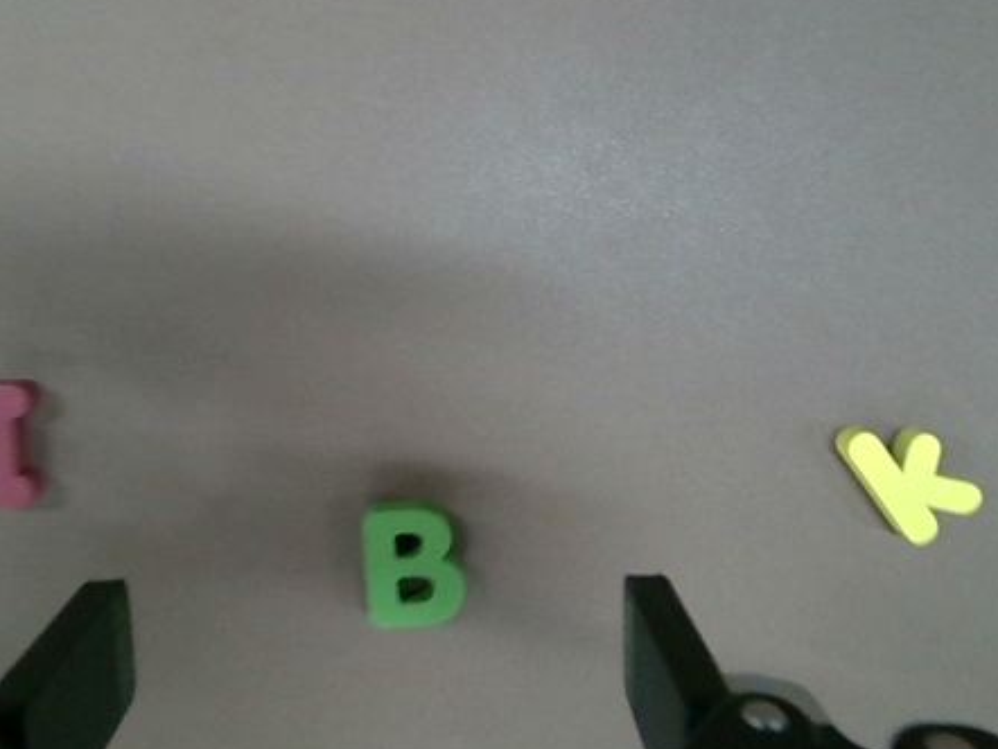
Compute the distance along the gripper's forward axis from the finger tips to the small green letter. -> 5.7 centimeters
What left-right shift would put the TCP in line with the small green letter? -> Right by 0.6 centimeters
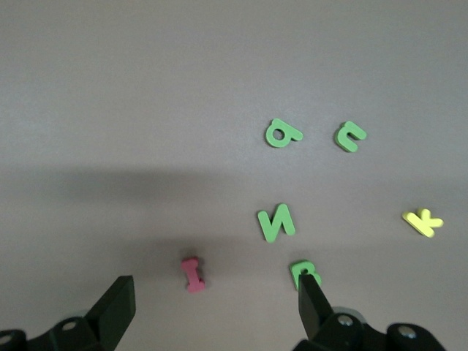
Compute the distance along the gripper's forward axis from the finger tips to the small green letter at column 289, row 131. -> 11.0 centimeters
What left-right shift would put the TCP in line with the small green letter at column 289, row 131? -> Right by 6.2 centimeters
